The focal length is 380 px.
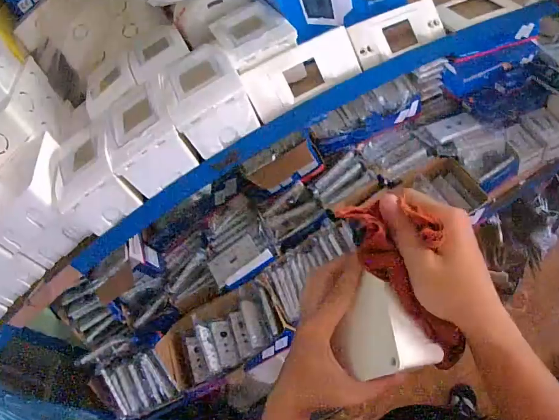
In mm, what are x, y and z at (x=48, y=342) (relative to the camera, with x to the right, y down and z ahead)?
(-591, 302, 768)

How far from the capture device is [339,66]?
37.9cm

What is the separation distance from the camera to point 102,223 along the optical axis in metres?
0.376

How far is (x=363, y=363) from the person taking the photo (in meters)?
0.283

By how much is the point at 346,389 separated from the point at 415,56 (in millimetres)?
365

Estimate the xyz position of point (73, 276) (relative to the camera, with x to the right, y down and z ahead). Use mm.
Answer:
(-503, 142, 800)

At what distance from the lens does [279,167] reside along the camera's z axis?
0.837 meters

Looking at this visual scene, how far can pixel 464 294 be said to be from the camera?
0.844 ft

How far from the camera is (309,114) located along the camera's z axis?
39.6 centimetres

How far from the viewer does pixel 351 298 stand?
30.2 centimetres

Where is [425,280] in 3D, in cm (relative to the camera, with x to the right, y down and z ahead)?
(10.6, 5.1, 26.0)

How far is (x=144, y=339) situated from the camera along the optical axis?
2.771 feet

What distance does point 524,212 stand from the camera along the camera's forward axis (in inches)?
47.21
